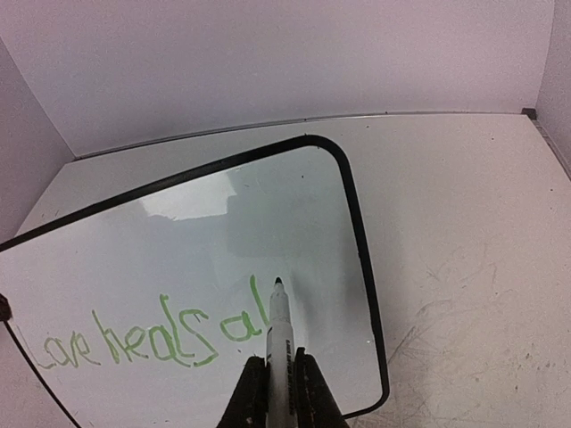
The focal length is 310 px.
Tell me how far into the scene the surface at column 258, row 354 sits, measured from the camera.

0.181 m.

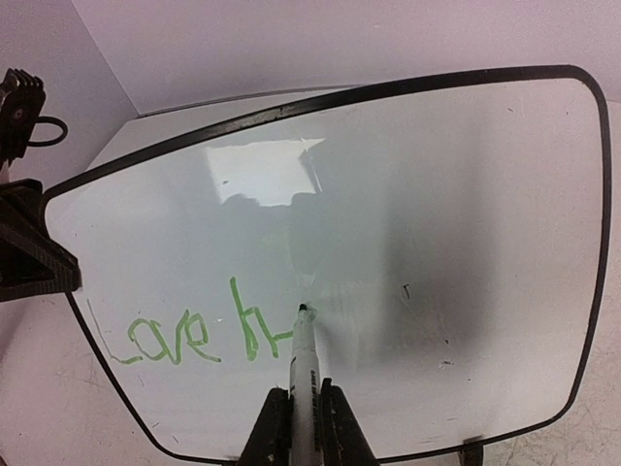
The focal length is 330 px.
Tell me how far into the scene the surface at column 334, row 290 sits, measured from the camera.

0.141 m.

